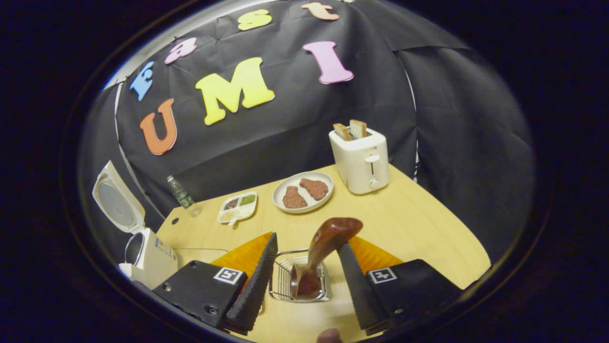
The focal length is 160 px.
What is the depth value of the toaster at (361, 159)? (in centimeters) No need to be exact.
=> 35
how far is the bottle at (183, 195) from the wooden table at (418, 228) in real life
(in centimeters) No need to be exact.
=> 80
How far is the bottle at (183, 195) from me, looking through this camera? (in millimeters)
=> 482
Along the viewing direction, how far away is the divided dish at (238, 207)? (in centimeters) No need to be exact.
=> 51
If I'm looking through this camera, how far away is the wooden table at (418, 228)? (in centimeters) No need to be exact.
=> 24
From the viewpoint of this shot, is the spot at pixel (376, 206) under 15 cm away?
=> no
